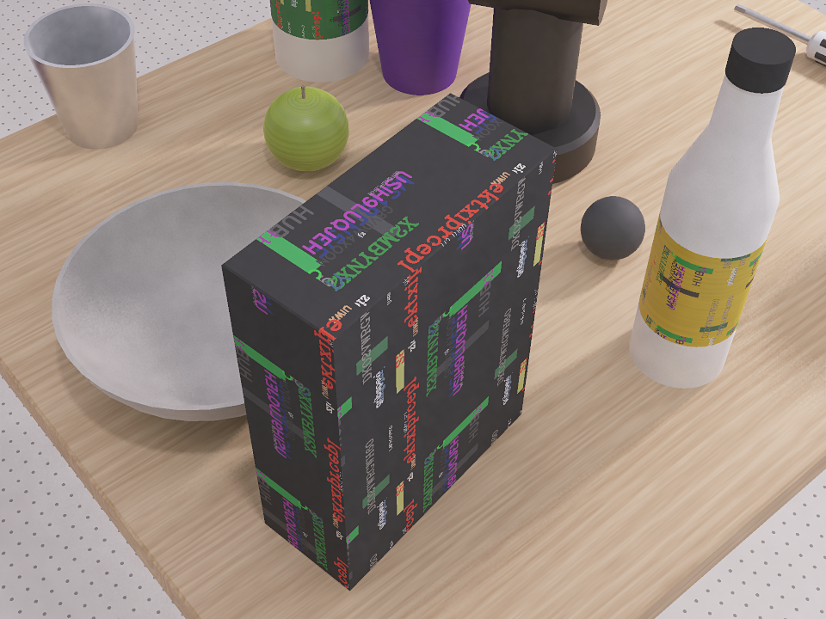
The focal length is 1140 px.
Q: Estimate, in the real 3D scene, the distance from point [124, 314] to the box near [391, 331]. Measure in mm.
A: roughly 288 mm
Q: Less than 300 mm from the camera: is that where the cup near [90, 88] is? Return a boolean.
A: false
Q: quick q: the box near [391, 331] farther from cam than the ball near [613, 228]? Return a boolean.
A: false
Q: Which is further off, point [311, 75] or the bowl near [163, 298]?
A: point [311, 75]
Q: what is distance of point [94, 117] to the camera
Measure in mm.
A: That's 818 mm.
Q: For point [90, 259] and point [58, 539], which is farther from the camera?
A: point [58, 539]
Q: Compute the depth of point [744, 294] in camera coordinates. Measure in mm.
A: Around 652 mm.
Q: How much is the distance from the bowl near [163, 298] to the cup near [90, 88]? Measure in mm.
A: It comes to 169 mm.
